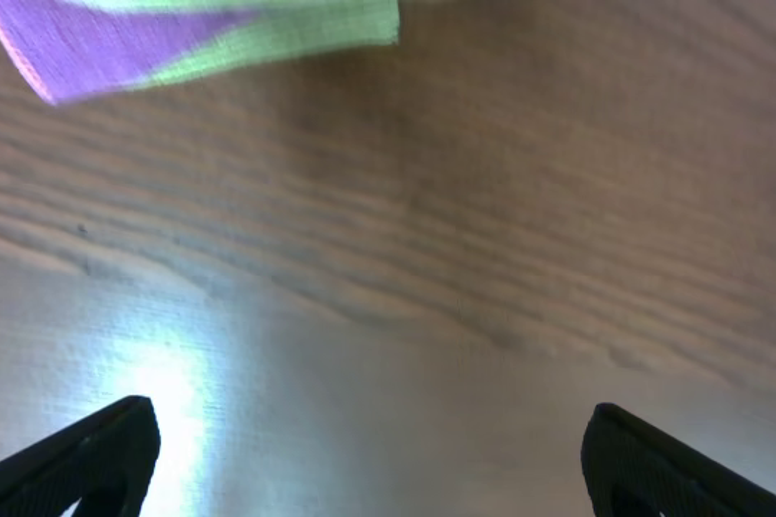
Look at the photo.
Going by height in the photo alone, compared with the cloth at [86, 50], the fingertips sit lower.
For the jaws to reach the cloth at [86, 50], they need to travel 9.9 cm to the left, 6.7 cm up and 10.8 cm forward.
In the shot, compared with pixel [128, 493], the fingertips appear higher.
